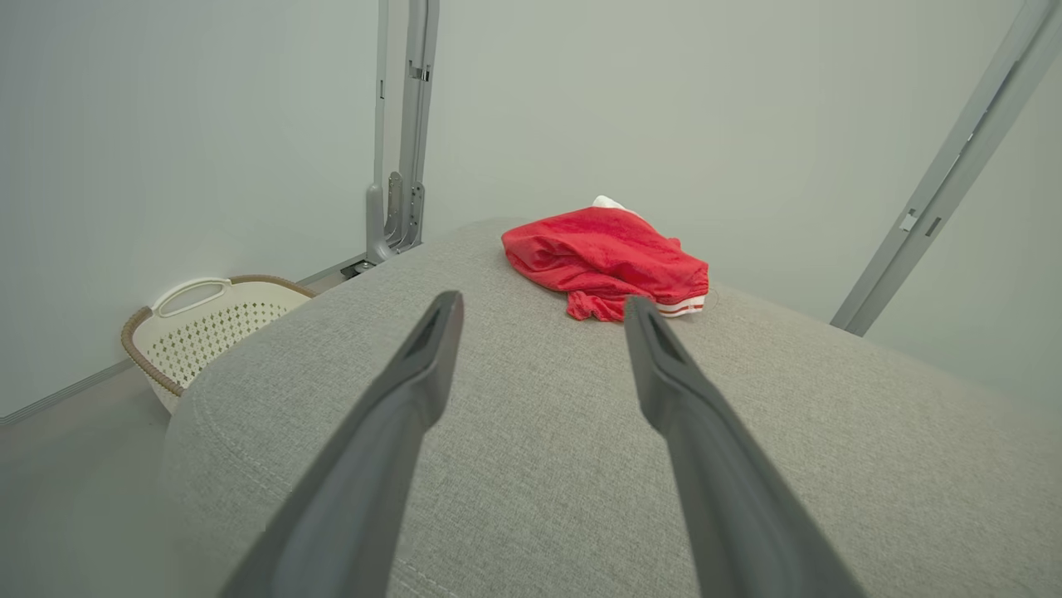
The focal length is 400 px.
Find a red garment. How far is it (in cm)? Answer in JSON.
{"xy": [606, 259], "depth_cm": 38.3}
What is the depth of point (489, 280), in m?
0.410
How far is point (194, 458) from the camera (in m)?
0.243
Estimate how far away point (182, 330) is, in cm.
60.2
